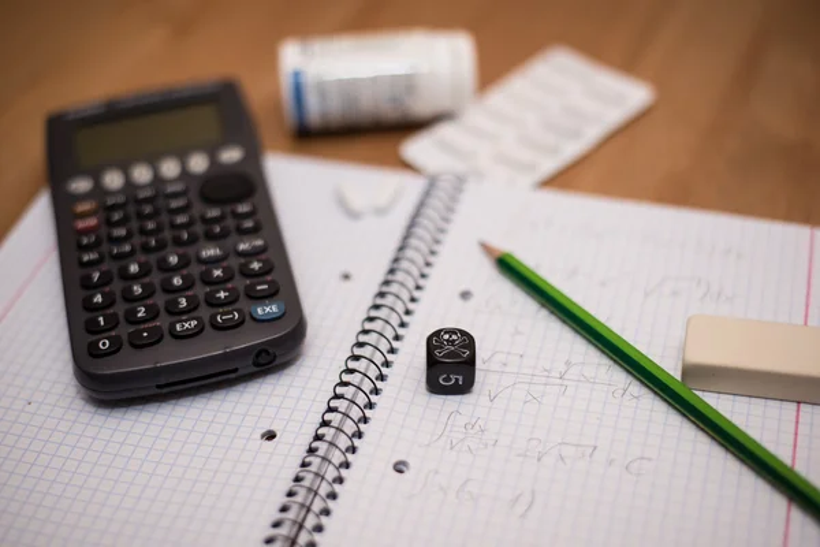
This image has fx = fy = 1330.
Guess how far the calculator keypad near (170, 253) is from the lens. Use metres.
Close to 0.526 m.
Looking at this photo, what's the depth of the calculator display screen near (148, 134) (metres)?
Around 0.579 m.
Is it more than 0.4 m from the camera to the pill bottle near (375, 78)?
Yes
